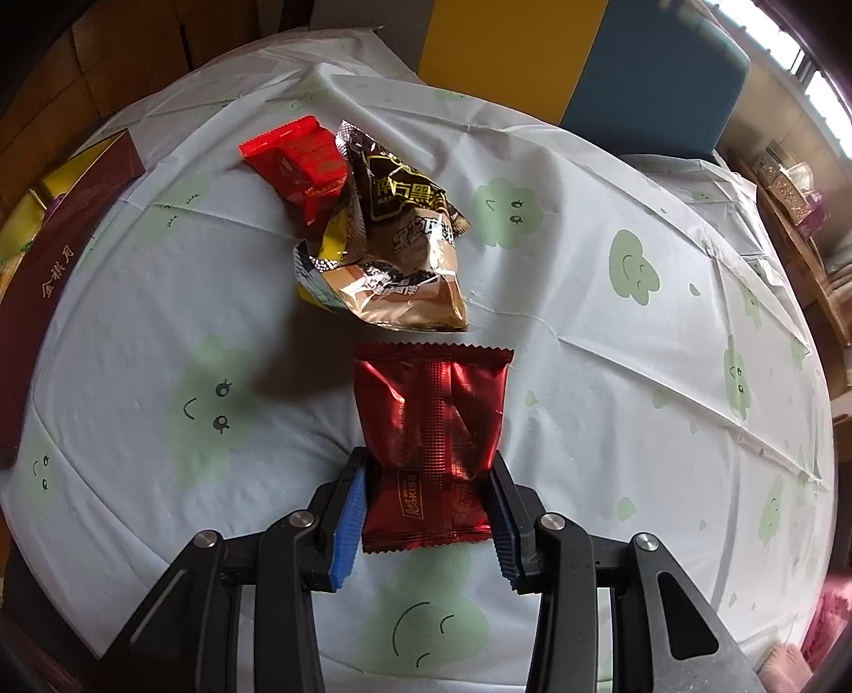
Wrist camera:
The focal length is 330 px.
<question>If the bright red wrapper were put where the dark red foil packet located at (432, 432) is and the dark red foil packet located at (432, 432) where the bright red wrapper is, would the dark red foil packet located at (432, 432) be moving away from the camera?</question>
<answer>yes</answer>
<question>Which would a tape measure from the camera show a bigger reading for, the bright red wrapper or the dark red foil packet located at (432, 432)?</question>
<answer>the bright red wrapper</answer>
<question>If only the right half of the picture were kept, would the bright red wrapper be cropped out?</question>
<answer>yes</answer>
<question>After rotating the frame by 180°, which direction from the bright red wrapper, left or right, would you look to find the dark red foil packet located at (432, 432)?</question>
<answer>left</answer>
